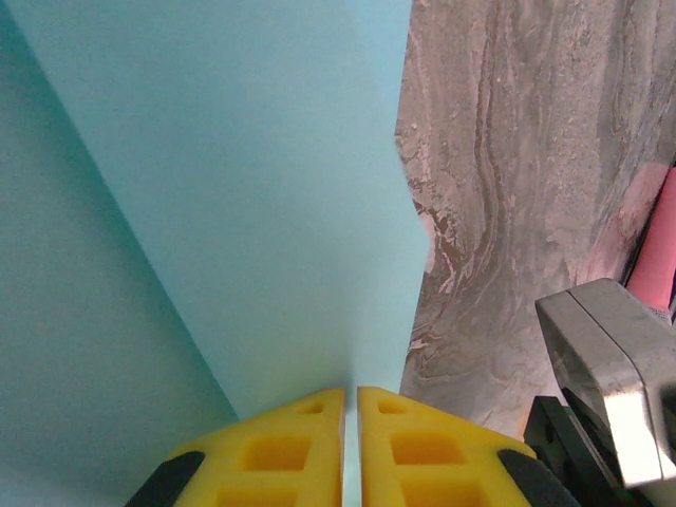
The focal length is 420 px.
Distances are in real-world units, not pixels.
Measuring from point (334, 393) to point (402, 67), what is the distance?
7.0 cm

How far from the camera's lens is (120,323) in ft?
0.208

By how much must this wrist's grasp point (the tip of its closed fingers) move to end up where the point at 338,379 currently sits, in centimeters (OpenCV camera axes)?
(-0.2, -0.3, 1.2)

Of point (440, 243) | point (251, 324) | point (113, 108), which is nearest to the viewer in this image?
point (113, 108)

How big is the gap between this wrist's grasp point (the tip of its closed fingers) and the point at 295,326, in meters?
0.023

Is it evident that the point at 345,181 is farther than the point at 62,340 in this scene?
Yes

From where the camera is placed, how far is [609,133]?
0.694ft

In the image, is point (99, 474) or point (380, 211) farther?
point (380, 211)

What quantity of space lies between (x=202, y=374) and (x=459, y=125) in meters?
0.088

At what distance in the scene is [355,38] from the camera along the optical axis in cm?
7.4

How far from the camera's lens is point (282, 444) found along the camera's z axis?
71 mm

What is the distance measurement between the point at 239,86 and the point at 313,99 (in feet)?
0.047

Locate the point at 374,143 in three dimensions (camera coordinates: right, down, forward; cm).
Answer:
(0.7, -2.3, 8.7)

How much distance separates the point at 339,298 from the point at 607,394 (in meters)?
0.072

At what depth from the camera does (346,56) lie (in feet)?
0.245

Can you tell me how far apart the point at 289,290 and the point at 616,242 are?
321 mm

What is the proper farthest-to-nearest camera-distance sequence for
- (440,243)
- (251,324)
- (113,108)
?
(440,243) → (251,324) → (113,108)

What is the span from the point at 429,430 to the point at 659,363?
0.065m

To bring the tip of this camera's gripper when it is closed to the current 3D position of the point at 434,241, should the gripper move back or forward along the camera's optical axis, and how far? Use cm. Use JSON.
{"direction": "forward", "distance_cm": 2.9}

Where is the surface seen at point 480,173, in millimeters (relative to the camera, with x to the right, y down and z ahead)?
(42, -25, 128)

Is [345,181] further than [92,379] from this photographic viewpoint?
Yes

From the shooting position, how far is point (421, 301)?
0.129 metres

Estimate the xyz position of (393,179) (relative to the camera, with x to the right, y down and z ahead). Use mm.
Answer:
(12, -17, 95)

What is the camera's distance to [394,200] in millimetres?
98

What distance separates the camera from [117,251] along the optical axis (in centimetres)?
6.0

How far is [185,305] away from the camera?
0.070 meters

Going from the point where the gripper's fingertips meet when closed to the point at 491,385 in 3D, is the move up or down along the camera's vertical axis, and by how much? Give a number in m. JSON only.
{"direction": "down", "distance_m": 0.032}
